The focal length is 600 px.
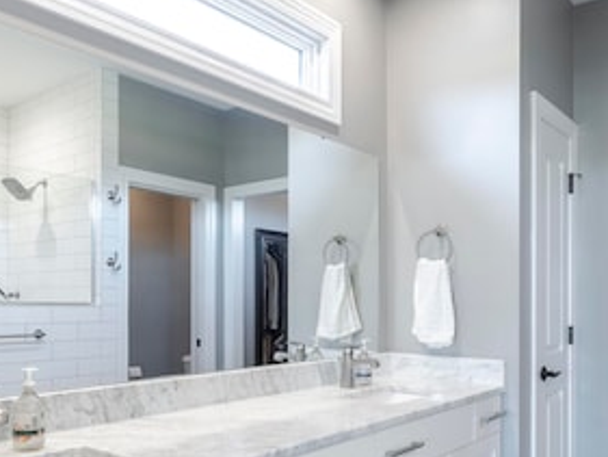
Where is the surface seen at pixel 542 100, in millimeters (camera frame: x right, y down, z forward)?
(1023, -529, 2678)

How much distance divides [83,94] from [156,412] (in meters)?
0.95

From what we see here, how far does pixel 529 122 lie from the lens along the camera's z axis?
8.42 feet

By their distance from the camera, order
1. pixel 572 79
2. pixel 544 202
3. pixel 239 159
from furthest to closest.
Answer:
pixel 572 79 → pixel 544 202 → pixel 239 159

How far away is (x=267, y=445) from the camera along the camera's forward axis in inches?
54.6

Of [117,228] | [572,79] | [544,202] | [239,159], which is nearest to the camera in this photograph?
[117,228]

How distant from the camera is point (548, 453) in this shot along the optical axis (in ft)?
8.52

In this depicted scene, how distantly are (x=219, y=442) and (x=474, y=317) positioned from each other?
1.46 metres

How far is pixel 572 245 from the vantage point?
296cm

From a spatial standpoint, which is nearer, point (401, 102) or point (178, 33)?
point (178, 33)

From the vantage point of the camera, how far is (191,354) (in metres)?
1.97

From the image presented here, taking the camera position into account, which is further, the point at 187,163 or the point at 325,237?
the point at 325,237

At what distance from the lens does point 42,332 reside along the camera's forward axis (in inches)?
62.1

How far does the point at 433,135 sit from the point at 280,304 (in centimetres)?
106

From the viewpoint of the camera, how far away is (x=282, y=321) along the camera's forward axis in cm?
235

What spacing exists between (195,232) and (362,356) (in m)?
0.92

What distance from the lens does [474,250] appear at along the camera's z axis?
256 centimetres

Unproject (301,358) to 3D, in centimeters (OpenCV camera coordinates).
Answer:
(-1, 54, 242)

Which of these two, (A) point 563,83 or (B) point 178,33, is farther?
(A) point 563,83

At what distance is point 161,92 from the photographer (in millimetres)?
1941

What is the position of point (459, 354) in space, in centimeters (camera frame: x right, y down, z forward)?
(68, 55, 255)

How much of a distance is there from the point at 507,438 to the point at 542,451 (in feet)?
0.90

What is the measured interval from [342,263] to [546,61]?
1.29 meters
